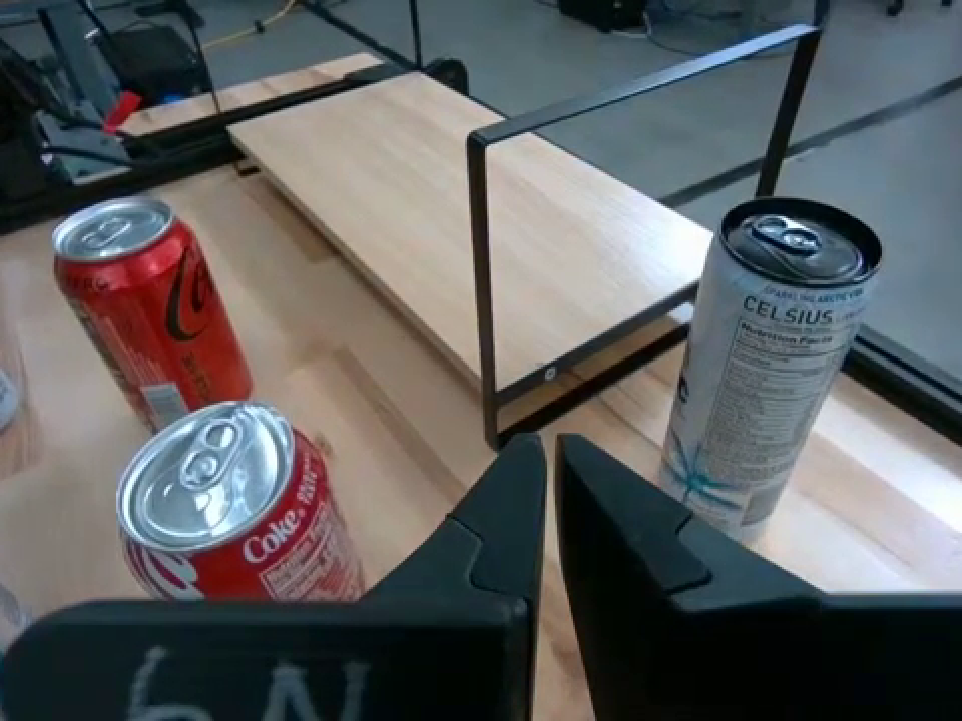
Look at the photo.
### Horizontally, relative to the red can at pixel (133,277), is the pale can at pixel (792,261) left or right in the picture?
right

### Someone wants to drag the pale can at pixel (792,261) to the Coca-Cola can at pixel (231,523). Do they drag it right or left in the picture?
left

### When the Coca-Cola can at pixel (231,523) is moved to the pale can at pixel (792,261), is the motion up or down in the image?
up

